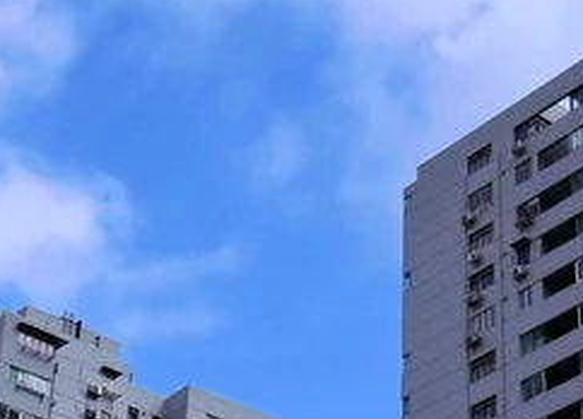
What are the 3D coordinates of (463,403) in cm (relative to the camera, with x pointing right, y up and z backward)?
(647, -727, -6993)

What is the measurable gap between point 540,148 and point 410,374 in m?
10.2

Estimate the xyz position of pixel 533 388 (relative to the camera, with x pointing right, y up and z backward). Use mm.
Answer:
(8762, -6482, -67365)

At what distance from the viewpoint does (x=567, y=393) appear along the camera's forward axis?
6553 centimetres

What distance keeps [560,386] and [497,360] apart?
3935 millimetres

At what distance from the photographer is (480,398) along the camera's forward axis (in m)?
69.2

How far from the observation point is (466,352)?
7111cm

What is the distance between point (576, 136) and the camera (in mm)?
71383

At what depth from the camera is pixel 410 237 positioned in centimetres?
7738

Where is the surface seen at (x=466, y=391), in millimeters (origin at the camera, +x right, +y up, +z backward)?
(6577, -6837, -70143)

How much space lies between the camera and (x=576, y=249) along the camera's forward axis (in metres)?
68.7

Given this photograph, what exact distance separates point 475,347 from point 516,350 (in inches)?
87.8

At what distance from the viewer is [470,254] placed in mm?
73291

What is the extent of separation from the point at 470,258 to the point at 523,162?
4.28 metres

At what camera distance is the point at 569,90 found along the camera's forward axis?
237 feet

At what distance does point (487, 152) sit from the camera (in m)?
75.2
